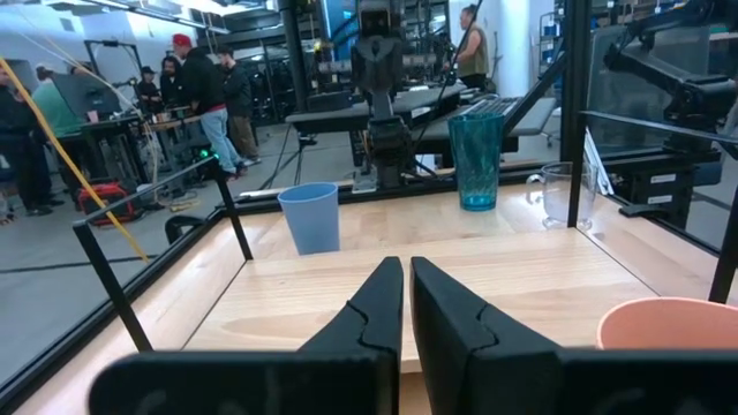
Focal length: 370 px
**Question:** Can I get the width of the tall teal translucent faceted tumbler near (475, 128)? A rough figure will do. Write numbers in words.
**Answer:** Three inches

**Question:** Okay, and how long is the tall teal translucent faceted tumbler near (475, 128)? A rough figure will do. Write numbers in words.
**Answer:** Six inches

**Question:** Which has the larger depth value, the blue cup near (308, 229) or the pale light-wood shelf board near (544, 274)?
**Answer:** The blue cup

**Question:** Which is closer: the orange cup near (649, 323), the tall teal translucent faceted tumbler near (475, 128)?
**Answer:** The orange cup

